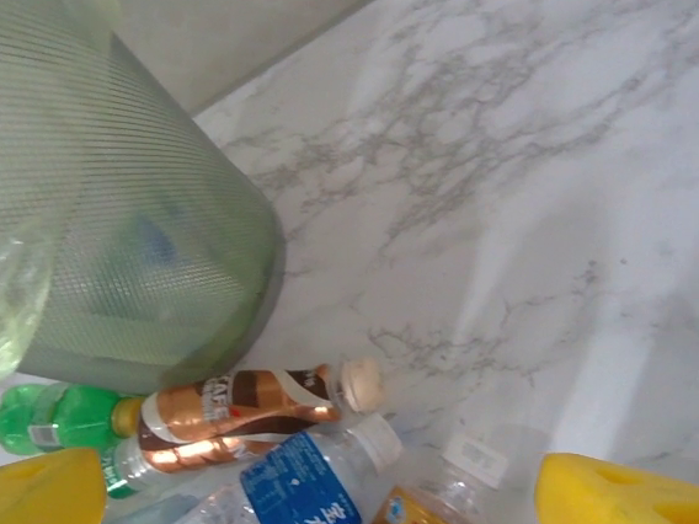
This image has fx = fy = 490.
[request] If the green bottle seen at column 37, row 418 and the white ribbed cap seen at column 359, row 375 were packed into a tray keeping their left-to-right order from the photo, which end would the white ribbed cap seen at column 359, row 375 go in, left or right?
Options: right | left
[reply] right
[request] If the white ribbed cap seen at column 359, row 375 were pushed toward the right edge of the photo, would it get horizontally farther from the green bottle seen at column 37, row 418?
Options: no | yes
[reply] yes
